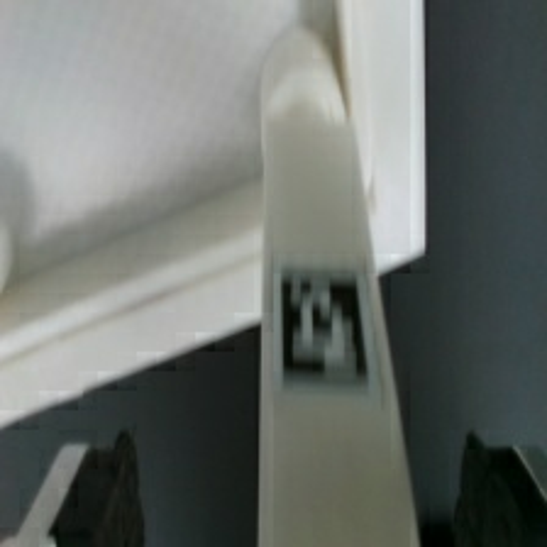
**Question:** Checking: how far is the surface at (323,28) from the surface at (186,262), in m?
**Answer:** 0.082 metres

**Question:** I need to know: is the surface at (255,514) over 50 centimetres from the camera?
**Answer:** no

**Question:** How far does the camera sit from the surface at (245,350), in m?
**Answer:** 0.231 metres

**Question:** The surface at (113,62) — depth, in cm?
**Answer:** 16.4 centimetres

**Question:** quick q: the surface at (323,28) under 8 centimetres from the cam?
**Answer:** no

